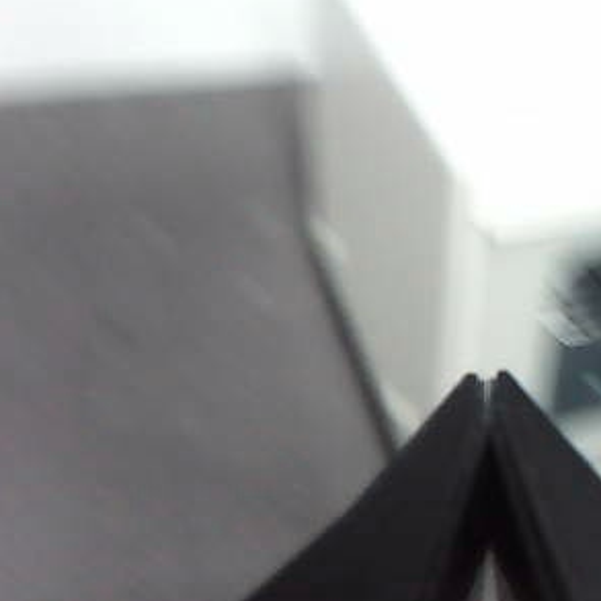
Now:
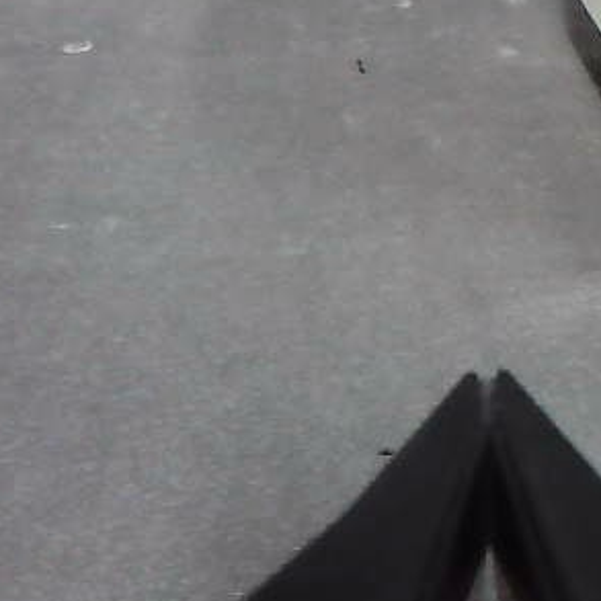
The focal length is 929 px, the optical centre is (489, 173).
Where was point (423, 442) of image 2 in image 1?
on the gripper
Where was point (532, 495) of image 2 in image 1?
on the gripper
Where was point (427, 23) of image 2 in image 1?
[179, 262]
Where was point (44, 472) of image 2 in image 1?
out of view
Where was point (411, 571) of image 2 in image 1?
on the gripper
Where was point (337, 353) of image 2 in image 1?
out of view
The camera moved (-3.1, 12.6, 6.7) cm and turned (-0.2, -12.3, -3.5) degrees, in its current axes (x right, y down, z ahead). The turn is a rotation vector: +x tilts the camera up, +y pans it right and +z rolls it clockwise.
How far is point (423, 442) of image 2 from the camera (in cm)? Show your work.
Match in image 1: it moves with the camera, so can't triangulate
Depth ≈ 10.0 cm
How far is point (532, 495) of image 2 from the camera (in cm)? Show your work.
Match in image 1: it moves with the camera, so can't triangulate
Depth ≈ 8.6 cm
